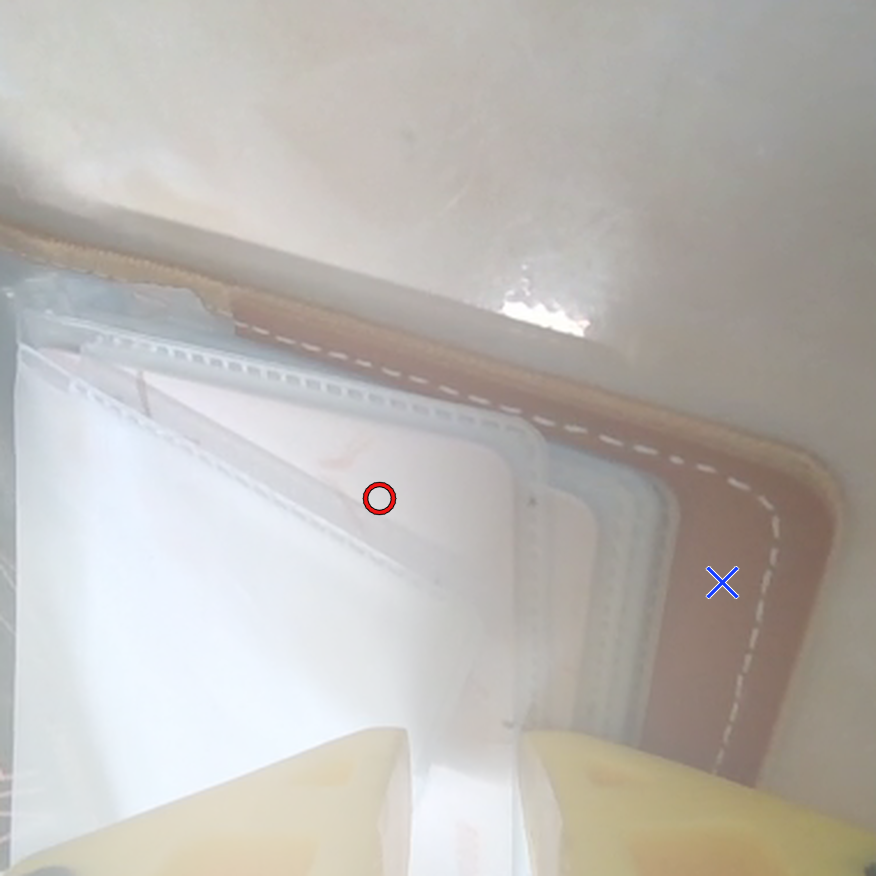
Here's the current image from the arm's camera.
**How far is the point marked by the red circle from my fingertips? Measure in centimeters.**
roughly 3.2 cm

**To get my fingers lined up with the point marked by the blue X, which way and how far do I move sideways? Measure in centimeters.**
2.0 cm right

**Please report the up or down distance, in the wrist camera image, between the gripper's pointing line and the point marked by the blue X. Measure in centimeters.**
3.0 cm up

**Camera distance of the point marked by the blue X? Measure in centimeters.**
roughly 7.2 cm

